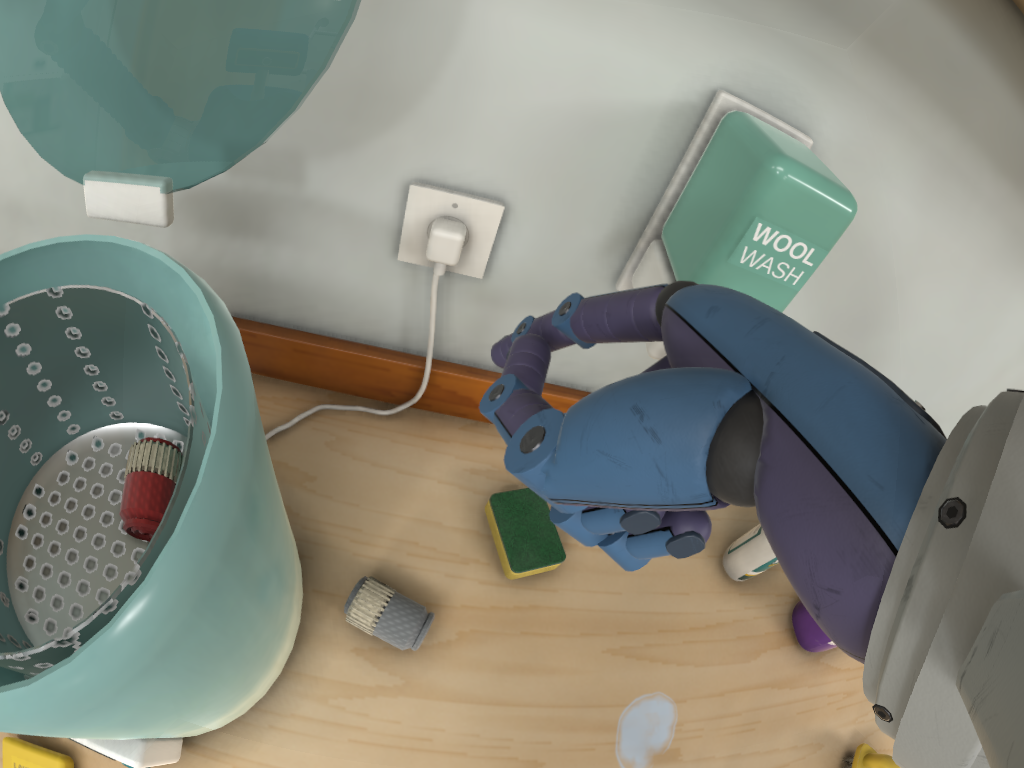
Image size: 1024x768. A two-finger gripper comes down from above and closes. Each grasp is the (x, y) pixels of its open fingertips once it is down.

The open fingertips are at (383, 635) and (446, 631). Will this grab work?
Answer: No

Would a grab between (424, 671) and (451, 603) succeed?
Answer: No

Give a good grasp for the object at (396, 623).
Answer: [[370, 647], [404, 589]]

